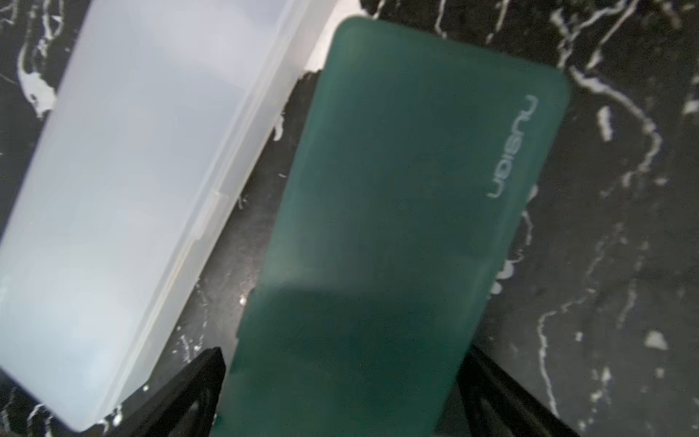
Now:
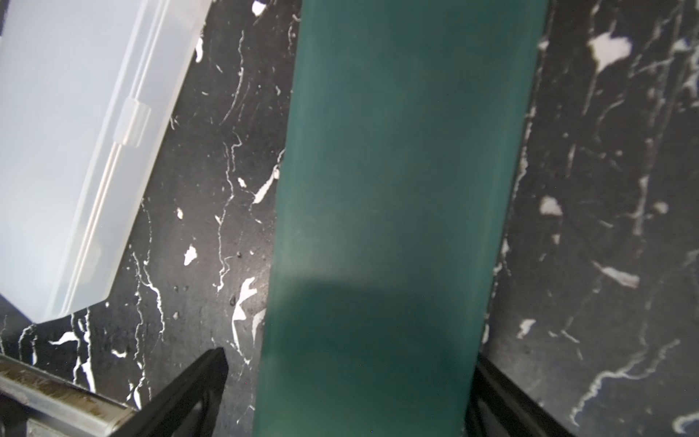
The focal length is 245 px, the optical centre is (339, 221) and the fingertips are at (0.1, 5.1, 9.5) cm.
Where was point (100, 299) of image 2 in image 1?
[140, 385]
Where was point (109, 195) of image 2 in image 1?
[171, 290]
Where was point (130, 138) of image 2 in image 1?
[205, 232]
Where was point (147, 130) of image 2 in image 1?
[219, 217]
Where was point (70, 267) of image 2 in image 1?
[123, 365]
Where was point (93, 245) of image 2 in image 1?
[147, 341]
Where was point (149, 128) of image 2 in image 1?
[220, 214]
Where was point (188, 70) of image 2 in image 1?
[264, 149]
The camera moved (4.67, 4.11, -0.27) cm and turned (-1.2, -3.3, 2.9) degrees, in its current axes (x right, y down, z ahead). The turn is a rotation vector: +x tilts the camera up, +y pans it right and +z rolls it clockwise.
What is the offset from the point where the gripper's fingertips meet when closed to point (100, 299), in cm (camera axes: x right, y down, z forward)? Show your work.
Match in image 1: (140, 385)
Lens distortion: small
Without the rotation = (140, 385) rotated by (1.2, 3.3, -2.9) degrees = (173, 380)
Disparity in y = 380 − 299 = 81 px
Pixels from centre = 380 − 221 = 159 px
Depth = (focal length × move down − pixels from centre × move ahead) ÷ disparity = (245 × 4.11 − 159 × (-0.27)) ÷ 81 = (1006.95 − (-42.93)) ÷ 81 = 1049.88 ÷ 81 = 13.0 cm
Right of the camera ≈ -12.7 cm
Down from the camera ≈ 3.9 cm
Offset = (right, down, depth) − fingertips = (-12.7, 3.9, 13.0) − (0.1, 5.1, 9.5) = (-12.8, -1.2, 3.5) cm
Would closing now pinch that exact spot? no
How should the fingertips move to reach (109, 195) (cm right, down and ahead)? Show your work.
Match in image 1: (171, 290)
Lens distortion: small
Without the rotation = (171, 290) rotated by (1.2, 3.3, -2.9) degrees = (195, 290)
Disparity in y = 290 − 195 = 95 px
Pixels from centre = 290 − 221 = 69 px
Depth = (focal length × move down − pixels from centre × move ahead) ÷ disparity = (245 × 4.11 − 69 × (-0.27)) ÷ 95 = (1006.95 − (-18.63)) ÷ 95 = 1025.58 ÷ 95 = 10.8 cm
Right of the camera = (x − centre x) × depth ÷ focal length = (109 − 339) × 10.8 ÷ 245 = -10.1 cm
Down from the camera = (y − centre y) × depth ÷ focal length = (195 − 221) × 10.8 ÷ 245 = -1.1 cm
Offset = (right, down, depth) − fingertips = (-10.1, -1.1, 10.8) − (0.1, 5.1, 9.5) = (-10.2, -6.2, 1.3) cm
Would closing now pinch that exact spot? no
